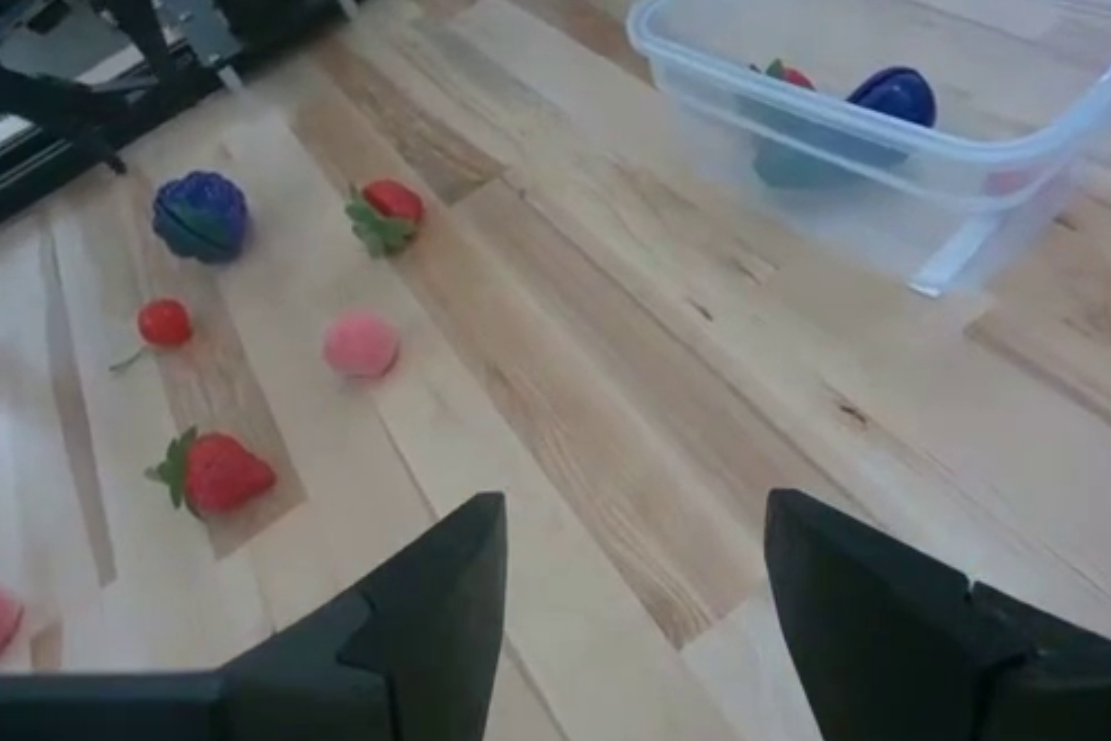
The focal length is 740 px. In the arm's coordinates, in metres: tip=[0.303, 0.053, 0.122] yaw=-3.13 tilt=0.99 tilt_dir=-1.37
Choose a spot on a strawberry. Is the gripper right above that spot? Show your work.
Strawberry: pixel (212, 474)
Spot straight below the gripper: (729, 709)
Gap right in the image: about -0.200 m
Gap up in the image: about 0.097 m
Image right, in the arm's axes = (cos(yaw), sin(yaw)) = (cos(-3.13), sin(-3.13)) = (-1.000, -0.012)
Image up, in the arm's axes = (-sin(yaw), cos(yaw)) = (0.012, -1.000)
Move = gap right * image right + gap up * image up = -0.200 * (-1.000, -0.012) + 0.097 * (0.012, -1.000) = (0.201, -0.095) m
Goal = tip + move = (0.303, 0.053) + (0.201, -0.095) = (0.504, -0.042) m
Length of the move = sqrt(0.201^2 + (-0.095)^2) = 0.222 m
Lined up (within 0.02 m)? 0.222 >= 0.02, so no
